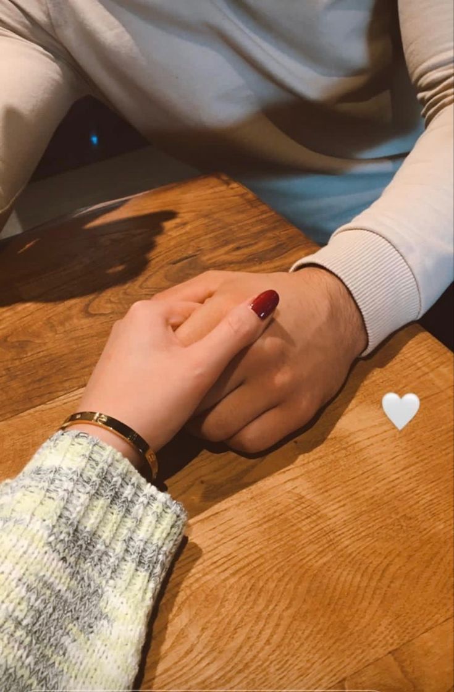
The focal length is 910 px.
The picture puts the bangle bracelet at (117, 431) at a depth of 0.550 meters.
